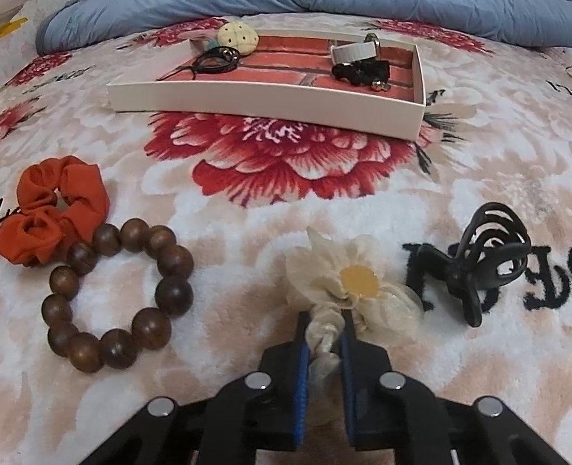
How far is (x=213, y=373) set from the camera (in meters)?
0.124

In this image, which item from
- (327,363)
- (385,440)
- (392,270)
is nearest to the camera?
(385,440)

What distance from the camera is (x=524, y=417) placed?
91 mm

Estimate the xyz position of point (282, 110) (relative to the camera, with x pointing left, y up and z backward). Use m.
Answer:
(0.004, 0.104, -0.258)

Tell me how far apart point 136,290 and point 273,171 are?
0.393ft

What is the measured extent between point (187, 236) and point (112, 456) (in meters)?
0.142

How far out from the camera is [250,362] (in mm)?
126

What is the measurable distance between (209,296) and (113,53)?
691mm

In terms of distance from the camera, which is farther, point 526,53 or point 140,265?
point 526,53

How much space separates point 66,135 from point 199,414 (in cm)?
35.0

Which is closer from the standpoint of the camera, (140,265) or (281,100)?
(140,265)

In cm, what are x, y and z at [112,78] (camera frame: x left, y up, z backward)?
(28.5, 24.4, -41.4)

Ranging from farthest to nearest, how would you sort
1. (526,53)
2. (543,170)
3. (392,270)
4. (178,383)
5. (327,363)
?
(526,53) → (543,170) → (392,270) → (178,383) → (327,363)

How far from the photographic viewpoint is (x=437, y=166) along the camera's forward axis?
0.731 feet

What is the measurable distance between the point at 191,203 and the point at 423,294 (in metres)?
0.149

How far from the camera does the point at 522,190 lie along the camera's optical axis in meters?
0.196

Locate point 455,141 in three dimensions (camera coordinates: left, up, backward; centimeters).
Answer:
(-14.8, 8.2, -24.5)

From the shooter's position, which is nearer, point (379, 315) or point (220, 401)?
point (220, 401)

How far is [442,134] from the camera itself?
0.253 m

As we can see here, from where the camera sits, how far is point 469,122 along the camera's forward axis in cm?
26.7

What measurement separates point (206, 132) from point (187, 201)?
0.294 feet

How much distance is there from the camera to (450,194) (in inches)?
7.82

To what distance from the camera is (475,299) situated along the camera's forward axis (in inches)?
4.57
